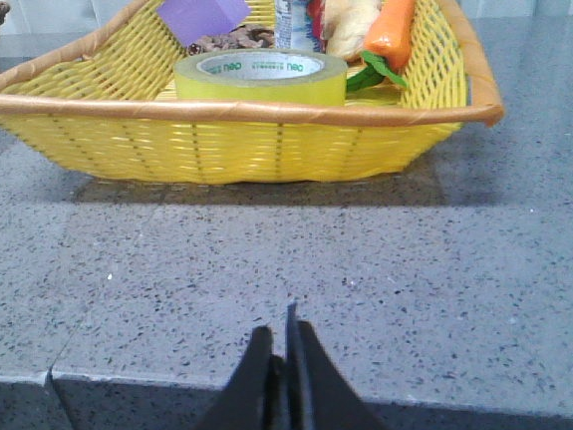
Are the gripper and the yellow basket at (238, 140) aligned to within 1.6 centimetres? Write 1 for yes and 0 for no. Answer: 0
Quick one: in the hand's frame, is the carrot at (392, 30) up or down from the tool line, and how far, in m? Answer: In the end effector's frame, the vertical correction needed to align with the carrot at (392, 30) is 0.080 metres up.
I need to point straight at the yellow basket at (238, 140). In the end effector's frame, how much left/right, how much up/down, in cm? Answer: To center the yellow basket at (238, 140) on the tool axis, the gripper moves 2.4 centimetres left and 2.1 centimetres up.
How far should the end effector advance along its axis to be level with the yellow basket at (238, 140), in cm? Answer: The forward distance from the fingertips along the tool axis to the yellow basket at (238, 140) is 17.1 centimetres.
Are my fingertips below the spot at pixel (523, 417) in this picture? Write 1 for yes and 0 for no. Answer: 0.
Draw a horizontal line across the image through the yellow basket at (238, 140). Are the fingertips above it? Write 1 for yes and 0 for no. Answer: 0.
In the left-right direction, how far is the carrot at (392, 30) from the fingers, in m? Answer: Taken left-right from the claw, the carrot at (392, 30) is located 0.094 metres right.
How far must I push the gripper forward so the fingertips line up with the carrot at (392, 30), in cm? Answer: Only counting the approach direction, the carrot at (392, 30) is forward of the fingertip plane by 35.0 centimetres.
